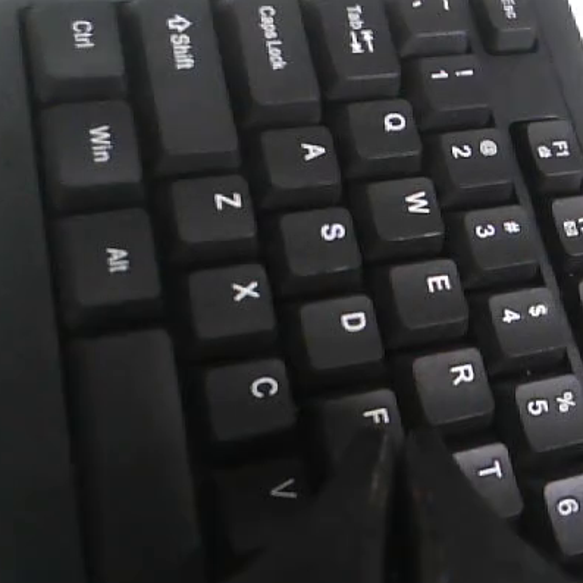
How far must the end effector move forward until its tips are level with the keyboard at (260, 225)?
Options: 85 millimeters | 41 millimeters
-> 41 millimeters
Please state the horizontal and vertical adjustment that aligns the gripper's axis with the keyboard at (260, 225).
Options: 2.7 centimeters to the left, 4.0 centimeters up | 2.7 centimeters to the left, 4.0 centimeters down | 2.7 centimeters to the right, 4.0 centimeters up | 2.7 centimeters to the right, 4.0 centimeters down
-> 2.7 centimeters to the left, 4.0 centimeters up
